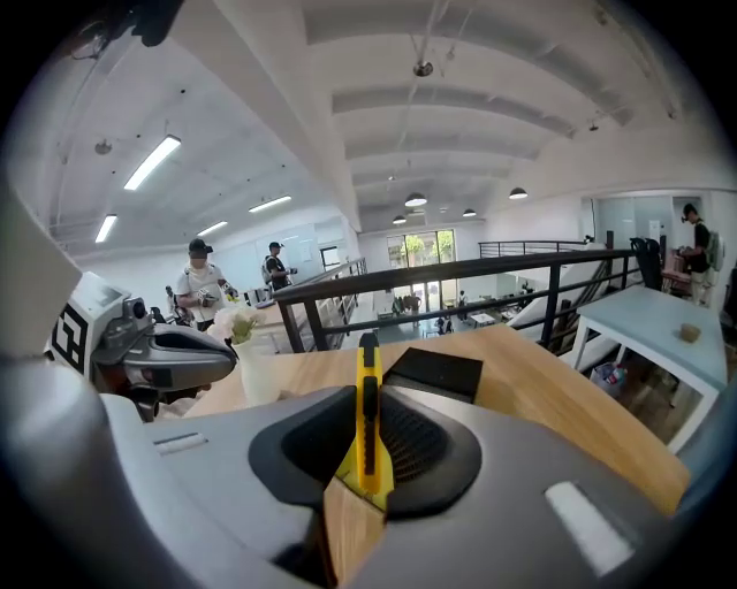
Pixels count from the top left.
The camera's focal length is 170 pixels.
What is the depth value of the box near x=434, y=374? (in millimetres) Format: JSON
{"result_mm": 360}

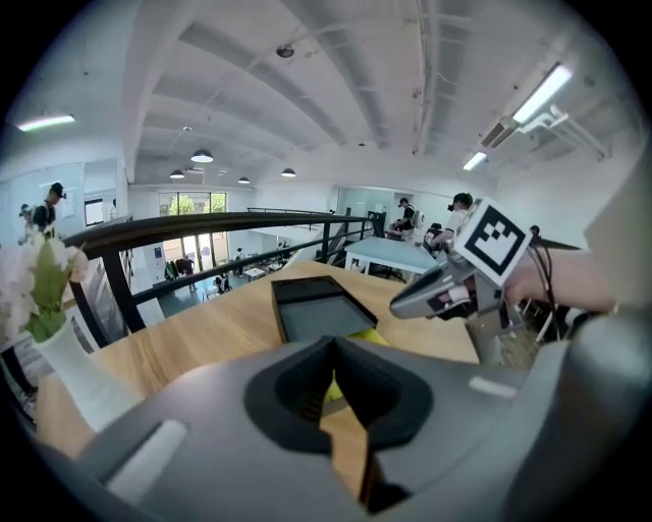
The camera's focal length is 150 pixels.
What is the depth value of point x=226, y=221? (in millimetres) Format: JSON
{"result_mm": 556}

